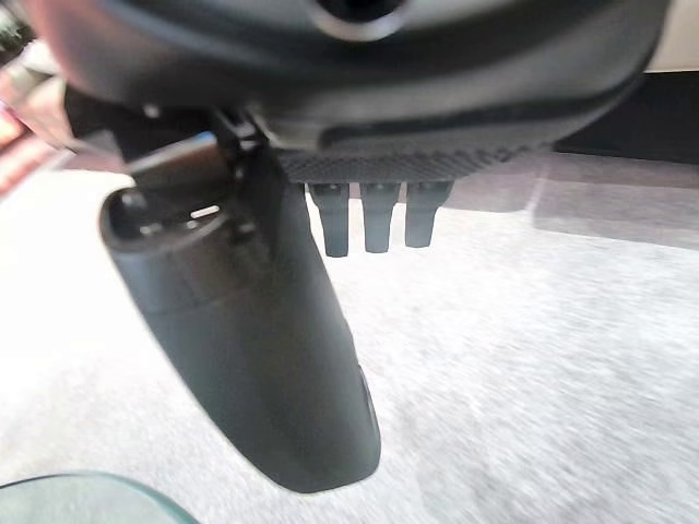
> Which has more distance from the camera: the spot at pixel (x=513, y=211) or the spot at pixel (x=405, y=467)?
The spot at pixel (x=513, y=211).
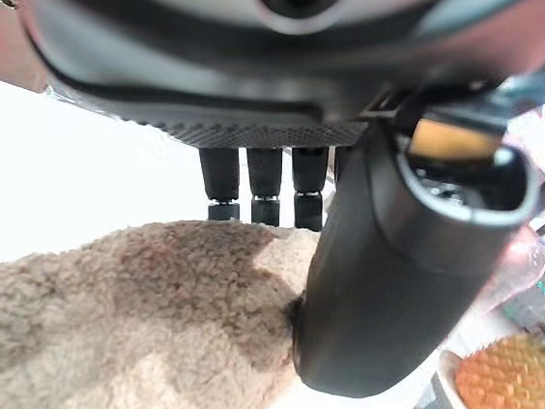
> Which has more distance from the camera: the spot at pixel (x=35, y=401) or the spot at pixel (x=100, y=273)?
The spot at pixel (x=100, y=273).
